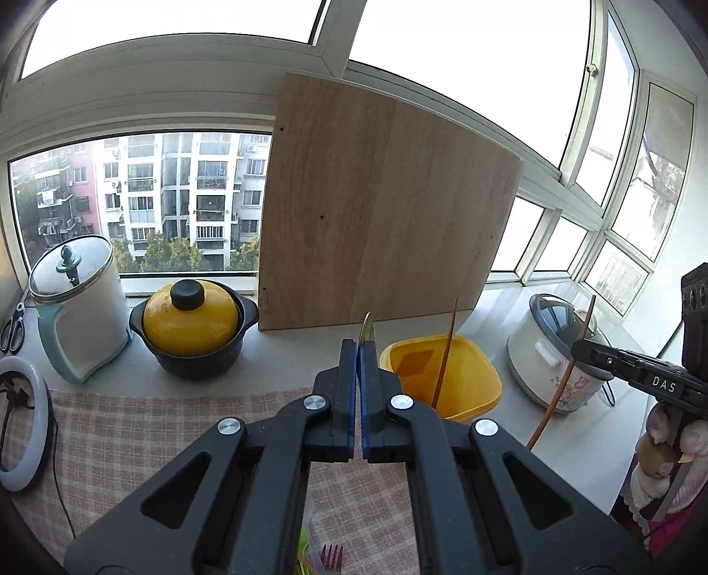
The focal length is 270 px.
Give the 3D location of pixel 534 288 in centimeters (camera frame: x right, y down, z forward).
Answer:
(75.1, 3.7, 96.5)

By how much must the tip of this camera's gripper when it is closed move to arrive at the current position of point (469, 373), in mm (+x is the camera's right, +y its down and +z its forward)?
(155, 93, 200)

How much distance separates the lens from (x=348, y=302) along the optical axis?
50.1cm

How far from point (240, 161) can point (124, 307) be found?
31.9cm

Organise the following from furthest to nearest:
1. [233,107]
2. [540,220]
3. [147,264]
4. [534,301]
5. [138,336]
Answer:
1. [540,220]
2. [534,301]
3. [147,264]
4. [138,336]
5. [233,107]

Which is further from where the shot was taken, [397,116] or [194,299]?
[397,116]

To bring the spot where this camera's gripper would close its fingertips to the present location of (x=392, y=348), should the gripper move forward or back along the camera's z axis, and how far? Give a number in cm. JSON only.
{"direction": "forward", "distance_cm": 16.8}

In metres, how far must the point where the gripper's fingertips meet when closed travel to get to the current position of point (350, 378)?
0.040

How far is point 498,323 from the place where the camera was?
66.6 cm

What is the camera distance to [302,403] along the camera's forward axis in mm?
77

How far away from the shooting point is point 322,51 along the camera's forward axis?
29.1cm

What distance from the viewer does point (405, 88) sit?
40.5 cm

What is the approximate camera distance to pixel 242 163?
0.423 metres

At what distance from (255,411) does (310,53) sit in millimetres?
511

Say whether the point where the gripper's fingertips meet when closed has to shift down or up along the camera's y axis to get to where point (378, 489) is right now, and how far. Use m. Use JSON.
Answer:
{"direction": "down", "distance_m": 0.230}

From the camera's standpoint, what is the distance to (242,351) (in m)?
0.403

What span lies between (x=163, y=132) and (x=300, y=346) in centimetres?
43.6

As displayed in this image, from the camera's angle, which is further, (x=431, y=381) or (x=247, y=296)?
(x=247, y=296)

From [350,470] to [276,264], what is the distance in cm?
31.5

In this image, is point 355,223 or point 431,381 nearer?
point 431,381

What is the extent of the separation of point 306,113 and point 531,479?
402 millimetres

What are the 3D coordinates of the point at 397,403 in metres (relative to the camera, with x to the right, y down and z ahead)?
(0.013, 0.038, 0.077)

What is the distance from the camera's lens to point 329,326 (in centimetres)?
50.9

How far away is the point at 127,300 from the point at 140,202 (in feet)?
0.620

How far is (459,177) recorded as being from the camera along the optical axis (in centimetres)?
46.6

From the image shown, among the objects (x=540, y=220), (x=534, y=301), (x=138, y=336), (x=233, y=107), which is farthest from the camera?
(x=540, y=220)

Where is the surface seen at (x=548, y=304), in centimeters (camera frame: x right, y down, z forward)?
(44.5, 5.7, 51.5)
